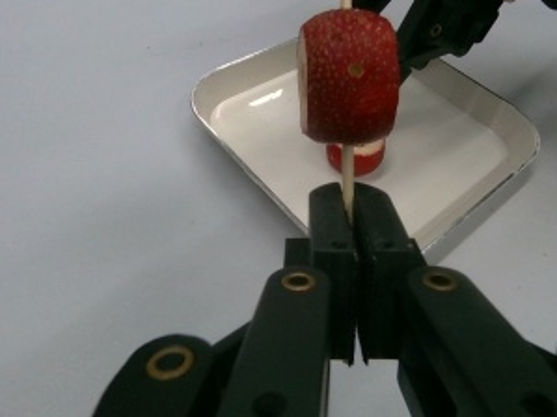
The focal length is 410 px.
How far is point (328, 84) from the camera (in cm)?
8.6
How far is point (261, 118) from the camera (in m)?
0.231
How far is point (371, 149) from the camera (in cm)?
19.6
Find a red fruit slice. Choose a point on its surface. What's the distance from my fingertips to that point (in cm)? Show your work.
Where the fingertips would meet: at (338, 220), depth ≈ 11.4 cm
Red fruit slice: at (349, 77), depth ≈ 8.5 cm
Ahead = object depth - fingertip depth = 8.5 - 11.4 = -2.9 cm
Right of the fingertips ≈ 0.0 cm
Down from the fingertips ≈ -3.2 cm
Total distance = √(ahead² + right² + down²) = √((-2.9)² + 0.0² + (-3.2)²) = 4.3 cm
